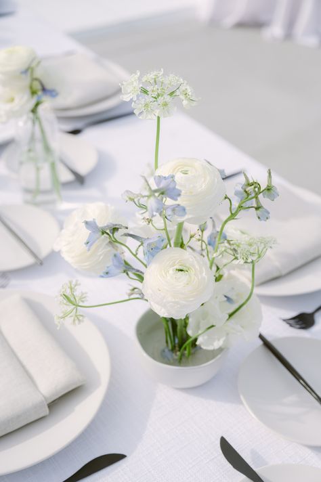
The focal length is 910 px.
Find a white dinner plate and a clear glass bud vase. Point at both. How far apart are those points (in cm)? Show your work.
White dinner plate: pixel (103, 102), depth ≈ 162.5 cm
Clear glass bud vase: pixel (38, 156), depth ≈ 137.2 cm
Offset in the image plane ≈ 14.6 cm
Depth offset = 162.5 − 137.2 = 25.3 cm
Total distance = √(offset in the image plane² + depth offset²) = √(14.6² + 25.3²) = 29.2 cm
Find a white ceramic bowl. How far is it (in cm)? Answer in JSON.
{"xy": [169, 371], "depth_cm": 105.8}
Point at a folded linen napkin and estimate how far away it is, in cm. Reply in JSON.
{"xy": [77, 80], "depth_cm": 163.6}
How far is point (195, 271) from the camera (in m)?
0.91
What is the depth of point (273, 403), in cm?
106.8
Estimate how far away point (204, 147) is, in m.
1.52
